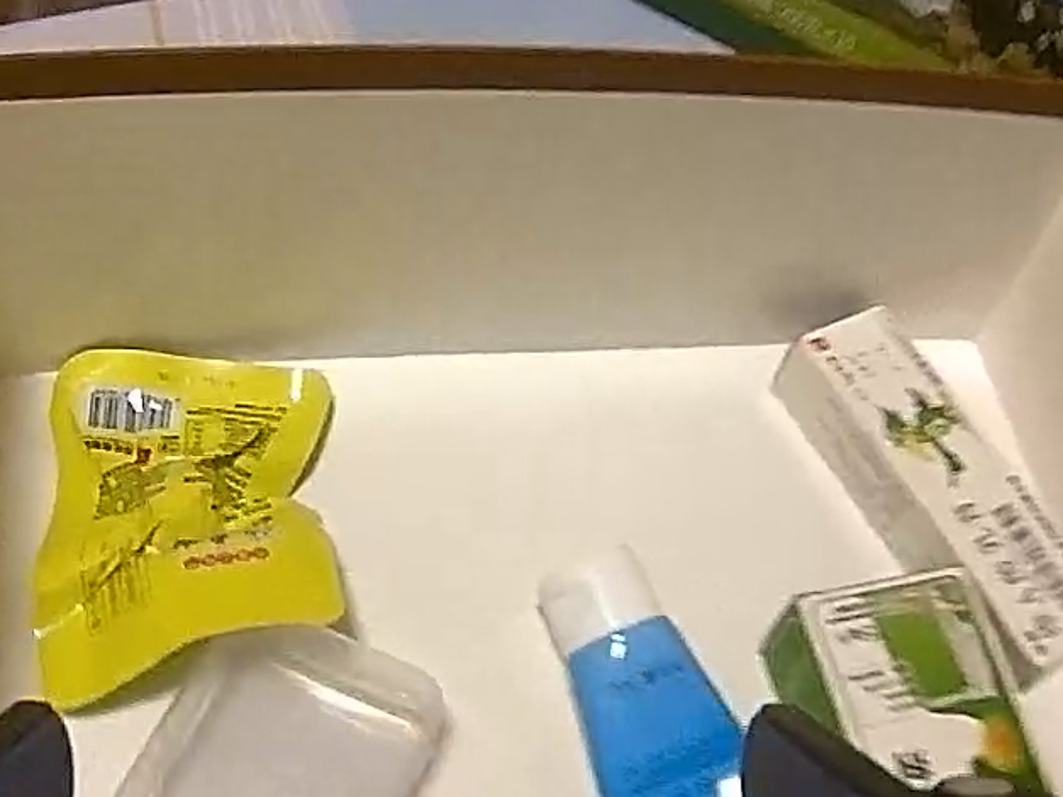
With the camera turned upside down around its lens axis, which side of the yellow snack packet at pixel (x=183, y=538) would the blue tube at pixel (x=663, y=745) be on, right or left?

Left.

Copying the photo's arrangement of the yellow snack packet at pixel (x=183, y=538) and the blue tube at pixel (x=663, y=745) onto a shelf, which side would the blue tube at pixel (x=663, y=745) occupy, right or left?

Right.

